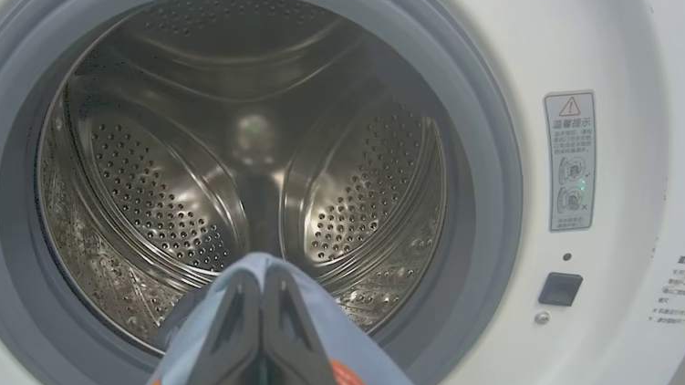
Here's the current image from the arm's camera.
- Any idea how far the spot at pixel (288, 123) is from the spot at pixel (158, 131) in millimeters? Number only.
= 166
- distance camera the spot at pixel (288, 123)
Measure in millimeters. Number only.
= 536
- Depth to the spot at pixel (537, 5), please. Measure in millimeters. Number only.
= 235
- Depth estimate for the spot at pixel (324, 203), please. Measure in millimeters. Number only.
= 605
- How far from the camera would you say the spot at pixel (543, 176) is in millimeters? Number only.
= 276
- Quick one: depth of the spot at pixel (158, 131) in millimeters? Number only.
= 534
- Quick one: depth of the spot at pixel (480, 227) in millimeters? Number only.
= 282
- Kindly provide the distance between the spot at pixel (324, 203) and the spot at pixel (543, 176). Measure in millimeters. Number only.
= 359
